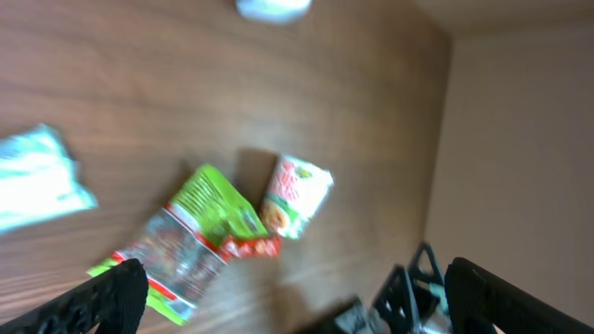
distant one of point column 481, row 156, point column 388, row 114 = Point column 481, row 156
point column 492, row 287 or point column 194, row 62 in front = Point column 492, row 287
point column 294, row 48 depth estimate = 47.0 cm
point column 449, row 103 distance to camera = 93.6 cm
